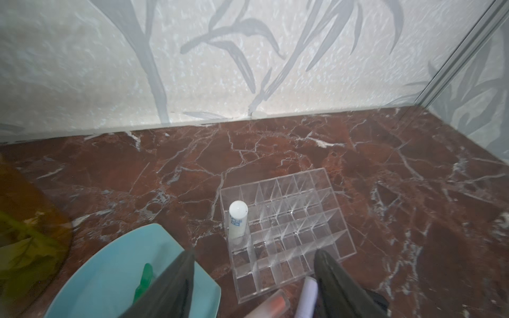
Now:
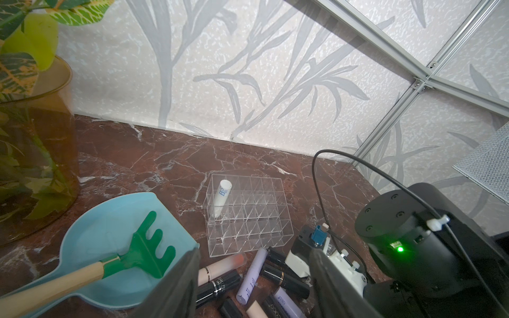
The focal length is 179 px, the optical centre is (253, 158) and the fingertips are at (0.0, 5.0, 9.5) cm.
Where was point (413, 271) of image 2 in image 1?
out of view
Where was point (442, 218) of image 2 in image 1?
out of view
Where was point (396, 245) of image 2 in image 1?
out of view
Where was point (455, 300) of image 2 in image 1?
out of view
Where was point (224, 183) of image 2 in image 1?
[236, 208]
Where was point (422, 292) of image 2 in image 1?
out of view
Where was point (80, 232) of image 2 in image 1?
[71, 303]
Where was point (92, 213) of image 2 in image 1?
[83, 272]
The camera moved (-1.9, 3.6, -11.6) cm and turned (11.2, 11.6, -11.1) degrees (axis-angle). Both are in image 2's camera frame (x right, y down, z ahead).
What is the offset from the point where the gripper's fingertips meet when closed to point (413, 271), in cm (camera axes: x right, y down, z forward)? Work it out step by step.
Match in image 1: out of view, so can't triangulate
Depth ≈ 13.5 cm
Right of the camera ≈ 12.1 cm
Down from the camera ≈ 8.1 cm
Offset = (right, down, depth) − fingertips = (12.1, 8.1, 13.5) − (0.0, 5.0, 9.5) = (12.1, 3.1, 4.0) cm
Between the fingers? no
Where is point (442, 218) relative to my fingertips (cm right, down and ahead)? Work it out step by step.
Match in image 1: out of view, so can't triangulate
Depth ≈ 12.4 cm
Right of the camera ≈ 13.2 cm
Down from the camera ≈ 4.0 cm
Offset = (right, down, depth) − fingertips = (13.2, 4.0, 12.4) − (0.0, 5.0, 9.5) = (13.2, -1.0, 2.9) cm
Between the fingers? no
